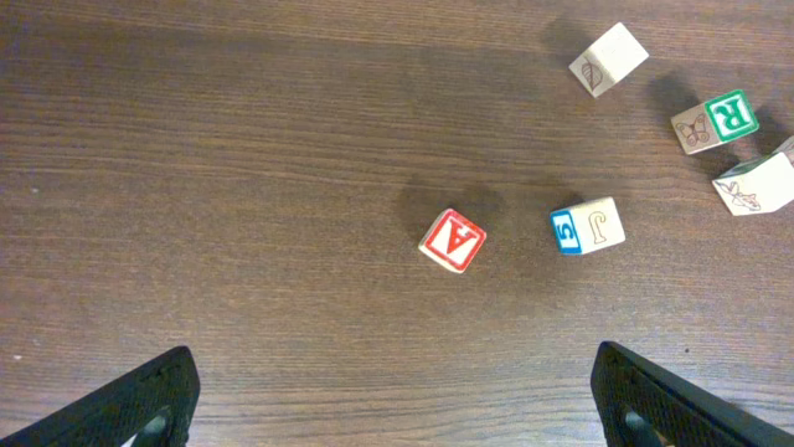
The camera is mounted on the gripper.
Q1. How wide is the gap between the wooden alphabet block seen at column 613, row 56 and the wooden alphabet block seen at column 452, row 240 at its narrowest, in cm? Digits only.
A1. 13

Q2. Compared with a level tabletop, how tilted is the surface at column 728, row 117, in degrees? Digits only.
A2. 3

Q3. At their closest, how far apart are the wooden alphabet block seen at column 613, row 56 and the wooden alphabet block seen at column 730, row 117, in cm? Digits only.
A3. 5

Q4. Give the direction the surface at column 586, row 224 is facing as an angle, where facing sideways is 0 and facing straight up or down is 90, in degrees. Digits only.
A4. 87

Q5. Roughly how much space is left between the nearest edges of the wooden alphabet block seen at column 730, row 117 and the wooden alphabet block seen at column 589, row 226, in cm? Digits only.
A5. 8

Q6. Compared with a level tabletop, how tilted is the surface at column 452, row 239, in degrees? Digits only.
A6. 1

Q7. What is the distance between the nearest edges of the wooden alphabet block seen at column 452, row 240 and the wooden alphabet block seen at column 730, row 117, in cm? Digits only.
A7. 17

